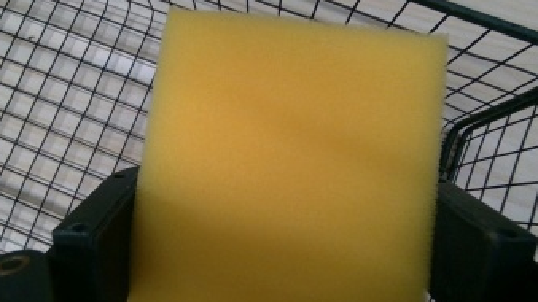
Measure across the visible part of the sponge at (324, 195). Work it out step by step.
Physical size ≈ 6.8 cm
Endpoints: (138, 178), (433, 206)
Apparent size = sqrt((433 - 138)^2 + (206 - 178)^2) = 296 px
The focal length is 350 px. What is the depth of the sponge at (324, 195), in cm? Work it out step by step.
Depth = focal length * physical size / apparent size = 350 * 6.8 / 296 = 8.0 cm
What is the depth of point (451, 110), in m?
0.170
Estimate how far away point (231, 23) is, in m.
0.081
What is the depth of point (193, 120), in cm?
8.1
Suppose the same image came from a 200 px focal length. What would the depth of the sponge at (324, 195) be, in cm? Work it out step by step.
Depth = focal length * physical size / apparent size = 200 * 6.8 / 296 = 4.6 cm
